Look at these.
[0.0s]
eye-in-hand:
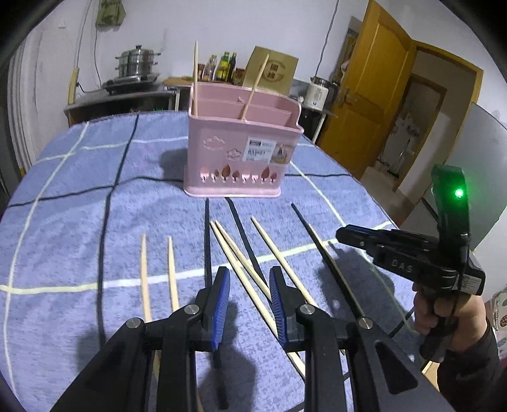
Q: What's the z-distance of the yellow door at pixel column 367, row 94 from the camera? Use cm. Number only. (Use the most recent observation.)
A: 117.1
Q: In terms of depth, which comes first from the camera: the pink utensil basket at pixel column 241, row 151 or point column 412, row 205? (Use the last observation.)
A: pink utensil basket at pixel column 241, row 151
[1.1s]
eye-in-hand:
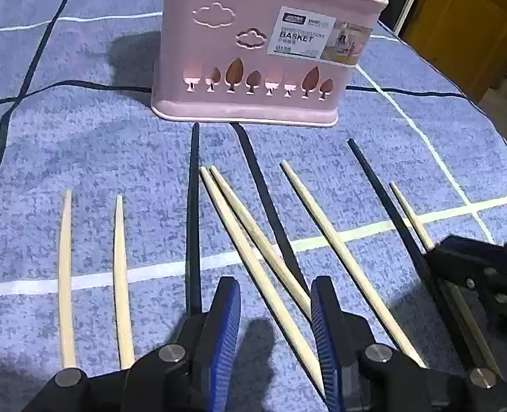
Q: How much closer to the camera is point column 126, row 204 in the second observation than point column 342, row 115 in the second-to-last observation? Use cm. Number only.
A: 110.7
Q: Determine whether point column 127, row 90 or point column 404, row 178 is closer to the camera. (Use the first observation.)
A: point column 127, row 90
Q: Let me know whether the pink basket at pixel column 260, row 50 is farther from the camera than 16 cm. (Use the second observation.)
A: yes
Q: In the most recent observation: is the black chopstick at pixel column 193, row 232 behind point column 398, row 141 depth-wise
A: no
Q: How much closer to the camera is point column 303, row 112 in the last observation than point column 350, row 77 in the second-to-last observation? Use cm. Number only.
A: 78.5
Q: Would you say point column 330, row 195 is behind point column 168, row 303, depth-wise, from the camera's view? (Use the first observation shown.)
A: yes
